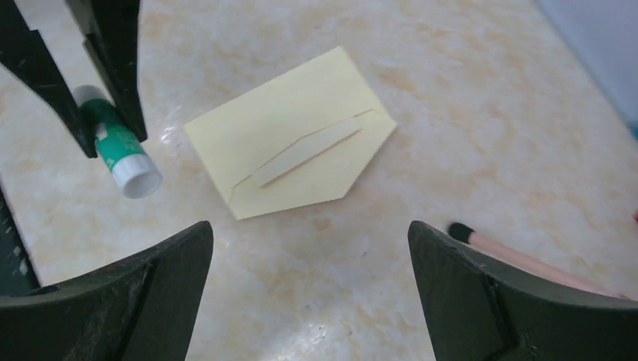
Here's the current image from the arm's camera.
[request] Relative to the gripper, how far over to the left or right is the glue stick at [136, 173]?
[reply] Approximately 85 millimeters left.
[request] Along the approach vector, what's the offset from the TCP to the glue stick at [136, 173]?
[reply] Roughly 24 millimeters.
[request] which way to nudge the arm for the envelope at [287, 143], left or right
[reply] The envelope at [287, 143]? left.
